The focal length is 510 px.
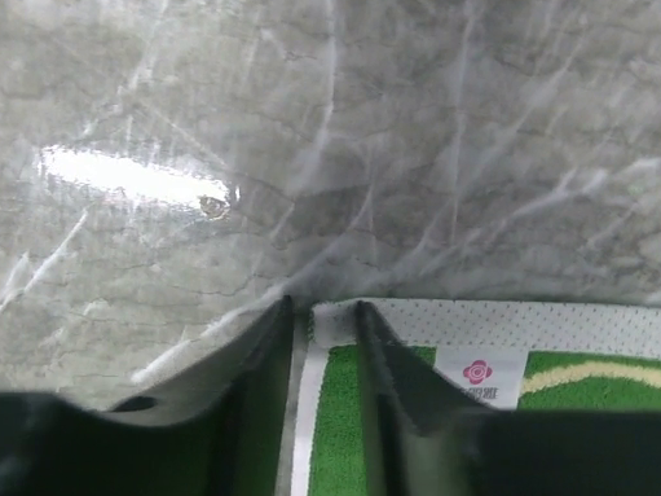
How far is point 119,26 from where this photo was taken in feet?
0.385

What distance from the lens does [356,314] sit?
0.480 ft

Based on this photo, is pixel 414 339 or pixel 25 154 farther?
pixel 414 339

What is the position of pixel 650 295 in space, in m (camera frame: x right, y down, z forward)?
(0.101, 0.015, 0.156)

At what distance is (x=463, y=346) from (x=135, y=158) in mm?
112

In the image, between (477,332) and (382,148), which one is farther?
(477,332)

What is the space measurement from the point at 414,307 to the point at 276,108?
0.234 feet

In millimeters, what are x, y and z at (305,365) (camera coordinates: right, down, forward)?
(-8, 38, 163)

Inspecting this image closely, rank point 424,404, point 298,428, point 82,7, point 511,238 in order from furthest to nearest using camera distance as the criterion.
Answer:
point 298,428 > point 511,238 > point 82,7 > point 424,404

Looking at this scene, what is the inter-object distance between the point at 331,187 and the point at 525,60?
0.190 ft

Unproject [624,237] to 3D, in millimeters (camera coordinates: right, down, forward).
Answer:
(87, -3, 146)

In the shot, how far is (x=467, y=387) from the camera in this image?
0.552 ft

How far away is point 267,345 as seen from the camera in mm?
108

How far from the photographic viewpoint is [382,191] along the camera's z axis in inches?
5.40

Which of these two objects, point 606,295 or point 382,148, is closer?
point 382,148

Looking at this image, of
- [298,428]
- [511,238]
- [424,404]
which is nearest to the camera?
[424,404]

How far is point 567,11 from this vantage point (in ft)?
0.389

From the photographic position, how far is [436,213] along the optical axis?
141 mm

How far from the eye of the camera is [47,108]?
0.125 m

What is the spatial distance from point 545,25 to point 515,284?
0.072 meters

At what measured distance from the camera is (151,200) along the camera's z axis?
13.6cm

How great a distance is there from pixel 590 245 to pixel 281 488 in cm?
13.7
